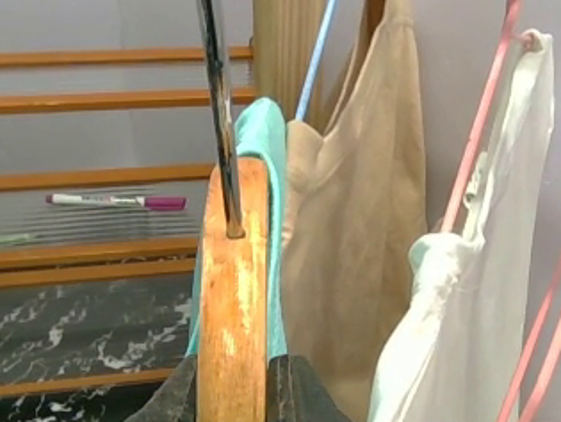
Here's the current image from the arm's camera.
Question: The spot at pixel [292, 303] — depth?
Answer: 43 cm

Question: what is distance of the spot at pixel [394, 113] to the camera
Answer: 55 cm

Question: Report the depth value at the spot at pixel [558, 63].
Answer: 54 cm

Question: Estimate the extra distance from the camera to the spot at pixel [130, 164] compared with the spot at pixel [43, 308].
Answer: 13 cm

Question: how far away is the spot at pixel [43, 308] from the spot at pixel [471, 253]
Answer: 65 cm

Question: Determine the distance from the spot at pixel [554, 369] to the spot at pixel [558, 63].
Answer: 27 cm

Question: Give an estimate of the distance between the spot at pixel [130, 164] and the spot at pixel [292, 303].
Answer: 57 cm

